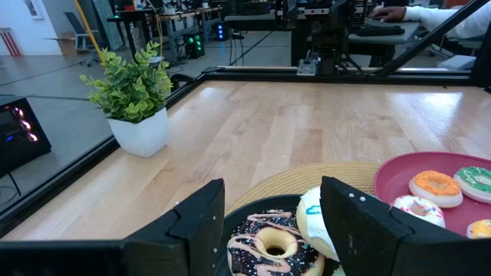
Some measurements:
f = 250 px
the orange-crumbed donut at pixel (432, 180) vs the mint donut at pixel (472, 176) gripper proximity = orange-crumbed donut
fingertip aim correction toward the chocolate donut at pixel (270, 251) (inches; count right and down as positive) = 0.4, 4.7
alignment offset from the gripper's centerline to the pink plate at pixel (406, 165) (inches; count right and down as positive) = 8.0, 3.5
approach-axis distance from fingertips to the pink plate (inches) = 8.0
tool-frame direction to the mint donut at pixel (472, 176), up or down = down
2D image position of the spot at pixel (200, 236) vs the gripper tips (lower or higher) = lower
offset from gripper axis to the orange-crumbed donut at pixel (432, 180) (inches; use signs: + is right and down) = 8.0, 3.4
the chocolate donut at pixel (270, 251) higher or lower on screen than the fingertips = lower
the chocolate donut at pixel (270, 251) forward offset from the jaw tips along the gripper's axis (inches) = 3.3
